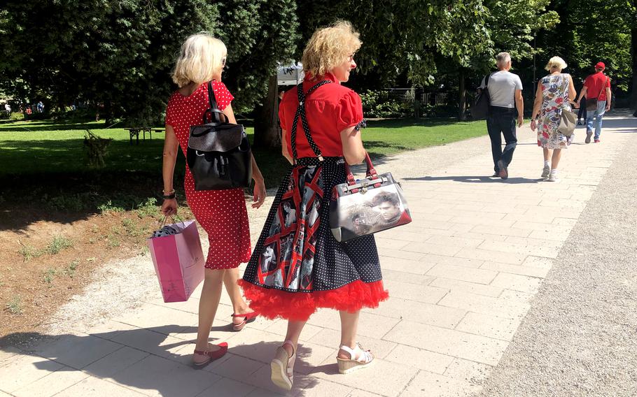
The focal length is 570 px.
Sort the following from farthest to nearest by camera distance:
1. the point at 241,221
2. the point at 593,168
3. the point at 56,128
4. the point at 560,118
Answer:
the point at 56,128
the point at 593,168
the point at 560,118
the point at 241,221

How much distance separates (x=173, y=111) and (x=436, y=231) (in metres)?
3.95

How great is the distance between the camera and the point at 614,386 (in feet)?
10.5

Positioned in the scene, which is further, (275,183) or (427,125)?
(427,125)

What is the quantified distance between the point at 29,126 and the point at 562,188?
89.5ft

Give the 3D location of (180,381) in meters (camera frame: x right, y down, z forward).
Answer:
(-0.82, 1.08, 3.36)

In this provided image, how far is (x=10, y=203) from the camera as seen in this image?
270 inches

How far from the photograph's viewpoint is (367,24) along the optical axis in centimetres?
1115

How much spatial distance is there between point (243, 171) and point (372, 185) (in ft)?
2.56

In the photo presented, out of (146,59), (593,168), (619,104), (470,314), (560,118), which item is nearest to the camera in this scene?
(470,314)

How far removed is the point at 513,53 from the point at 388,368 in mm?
26083

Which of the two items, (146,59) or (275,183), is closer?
(146,59)

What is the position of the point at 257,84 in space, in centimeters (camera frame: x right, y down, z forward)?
(-91, -171, 859)

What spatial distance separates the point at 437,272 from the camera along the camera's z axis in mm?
5207

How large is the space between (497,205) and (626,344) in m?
4.22

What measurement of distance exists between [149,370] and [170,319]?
2.65ft

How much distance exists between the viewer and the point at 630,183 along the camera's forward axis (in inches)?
363

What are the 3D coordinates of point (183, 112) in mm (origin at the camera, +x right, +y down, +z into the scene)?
(-818, -525, 3459)

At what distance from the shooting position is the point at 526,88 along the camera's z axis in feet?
115

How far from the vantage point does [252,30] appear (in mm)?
7730

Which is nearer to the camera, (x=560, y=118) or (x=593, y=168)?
(x=560, y=118)

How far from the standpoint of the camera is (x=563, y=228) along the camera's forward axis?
6.61m

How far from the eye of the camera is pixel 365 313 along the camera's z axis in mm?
4320
